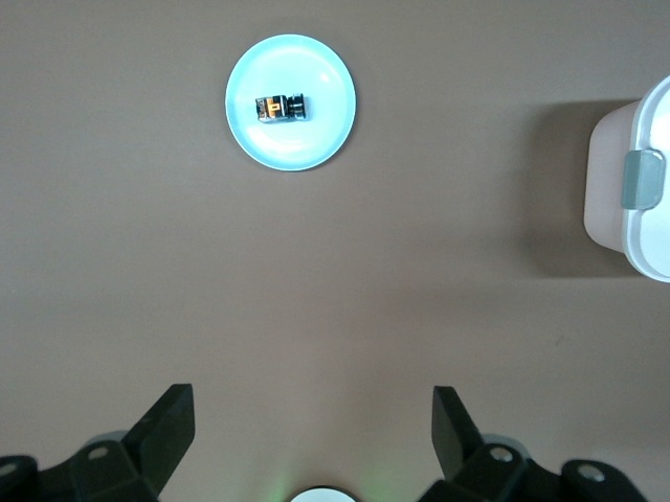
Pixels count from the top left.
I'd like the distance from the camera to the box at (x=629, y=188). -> roughly 44.9 cm
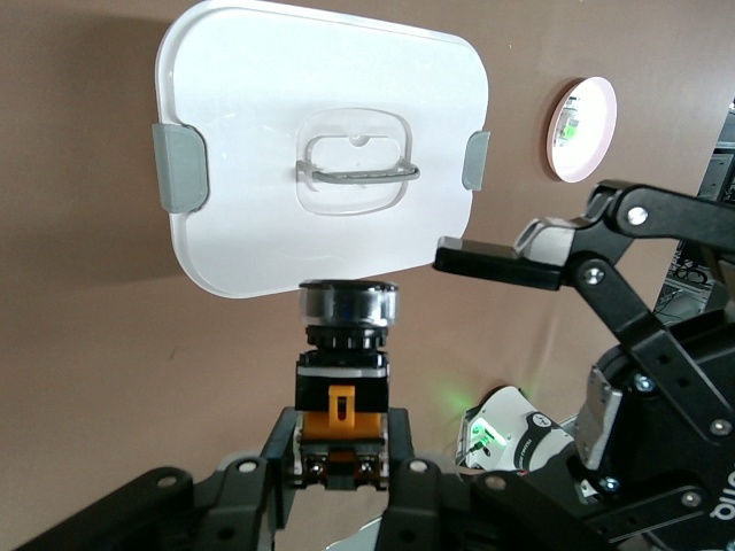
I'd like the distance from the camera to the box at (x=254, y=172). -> roughly 36.1 cm
